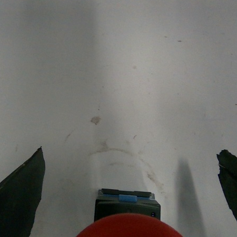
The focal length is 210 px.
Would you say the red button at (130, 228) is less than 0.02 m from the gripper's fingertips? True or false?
false
